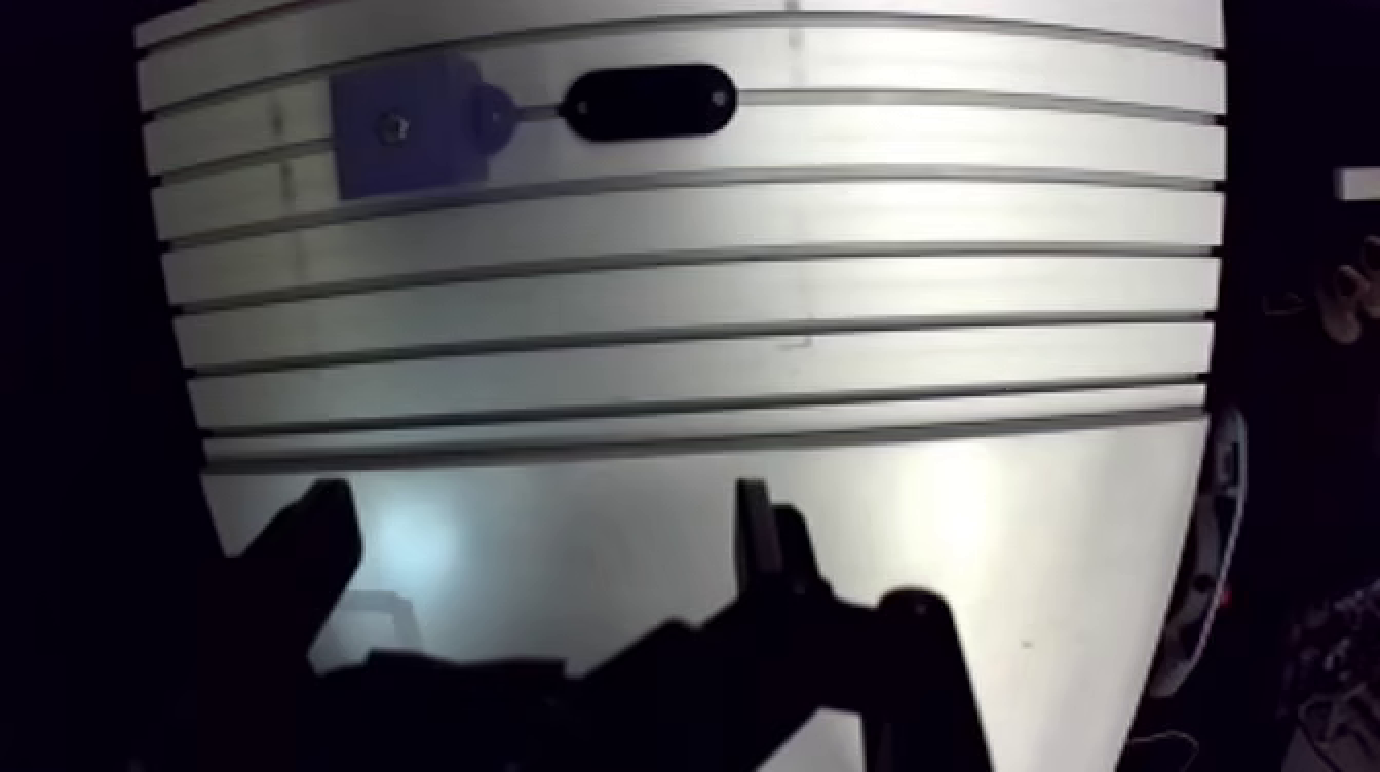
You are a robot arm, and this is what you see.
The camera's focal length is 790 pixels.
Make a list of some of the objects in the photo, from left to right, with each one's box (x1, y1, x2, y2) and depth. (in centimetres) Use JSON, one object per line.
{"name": "purple plastic block", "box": [331, 51, 518, 199], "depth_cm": 39.7}
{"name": "black oval plate", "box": [559, 64, 737, 142], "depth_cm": 44.7}
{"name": "shoe", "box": [1316, 265, 1372, 345], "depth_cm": 136.8}

